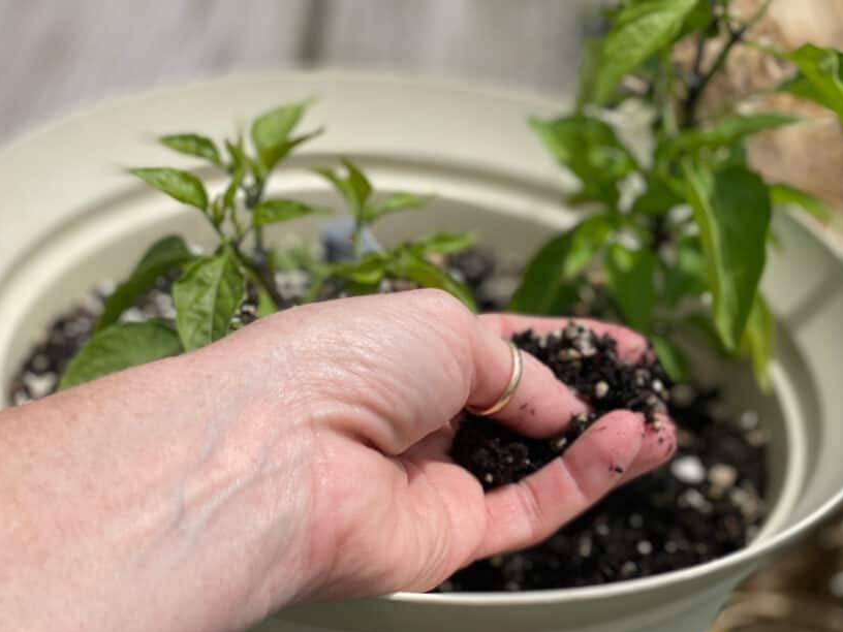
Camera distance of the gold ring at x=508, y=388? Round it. Looks like 18 inches.
